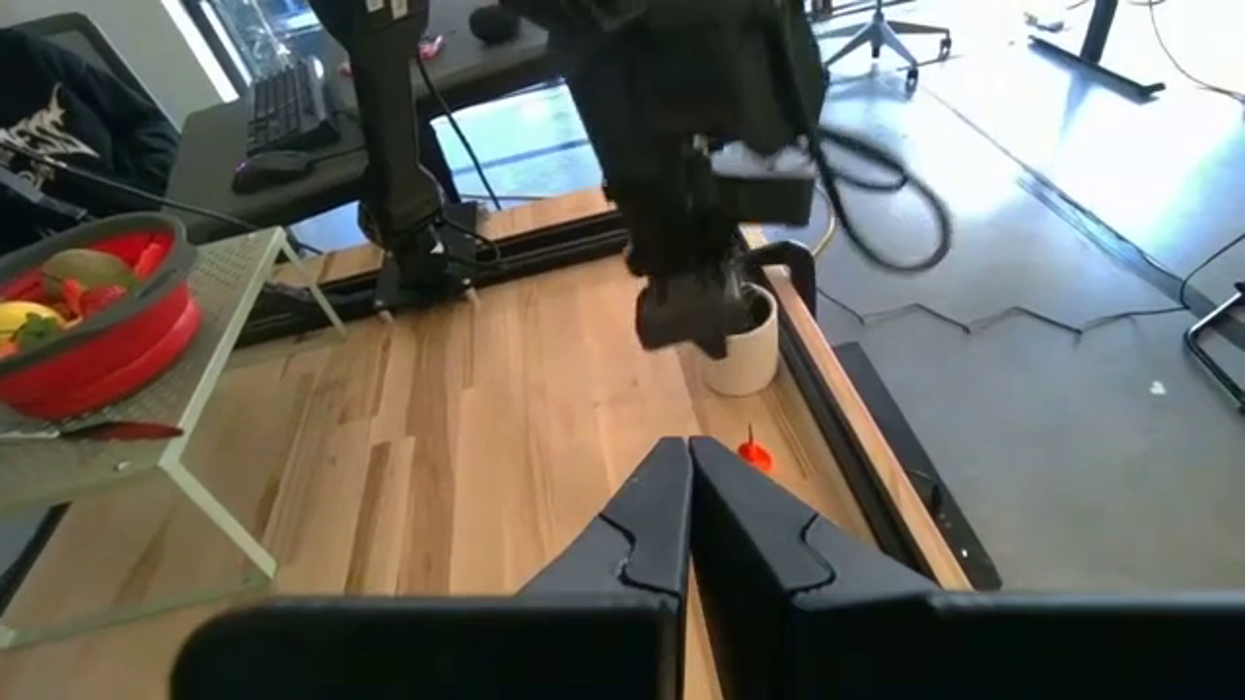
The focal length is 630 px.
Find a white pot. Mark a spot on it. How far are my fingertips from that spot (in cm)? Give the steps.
Where the fingertips would meet: at (695, 458), depth ≈ 10.9 cm
White pot: at (736, 376), depth ≈ 55.7 cm
Ahead = object depth − fingertip depth = 55.7 − 10.9 = 44.8 cm
Right of the fingertips ≈ 7.9 cm
Down from the fingertips ≈ 0.3 cm
Straight-line distance = √(ahead² + right² + down²) = √(44.8² + 7.9² + 0.3²) = 45.5 cm
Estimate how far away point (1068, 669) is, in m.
0.035
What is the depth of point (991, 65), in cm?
296.4
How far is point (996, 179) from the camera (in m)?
2.273
